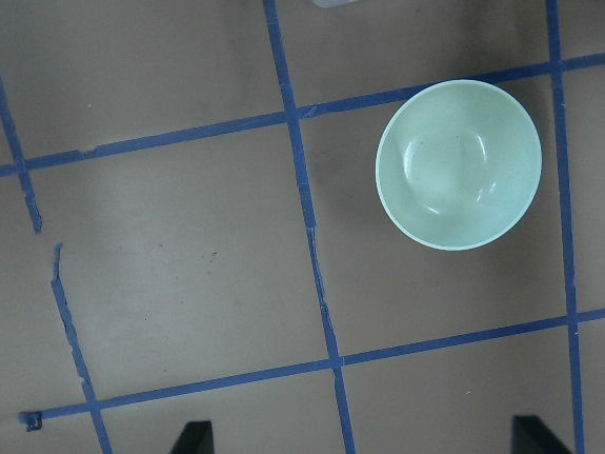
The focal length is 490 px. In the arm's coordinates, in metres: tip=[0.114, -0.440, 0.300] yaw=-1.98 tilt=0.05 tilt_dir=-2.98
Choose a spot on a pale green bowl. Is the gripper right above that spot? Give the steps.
Pale green bowl: at (459, 164)
Spot straight below the gripper: (327, 263)
Offset right in the picture ~ 0.121 m
Offset up in the picture ~ 0.090 m
Picture right, in the arm's axes = (cos(yaw), sin(yaw)) = (cos(-1.98), sin(-1.98)) = (-0.398, -0.917)
Picture up, in the arm's axes = (-sin(yaw), cos(yaw)) = (0.917, -0.398)
Move = offset right * picture right + offset up * picture up = 0.121 * (-0.398, -0.917) + 0.090 * (0.917, -0.398) = (0.034, -0.147) m
Goal = tip + move = (0.114, -0.440) + (0.034, -0.147) = (0.148, -0.587) m
Distance to move = sqrt(0.034**2 + (-0.147)**2) = 0.151 m
Lined up (within 0.02 m)? 0.151 >= 0.02, so no
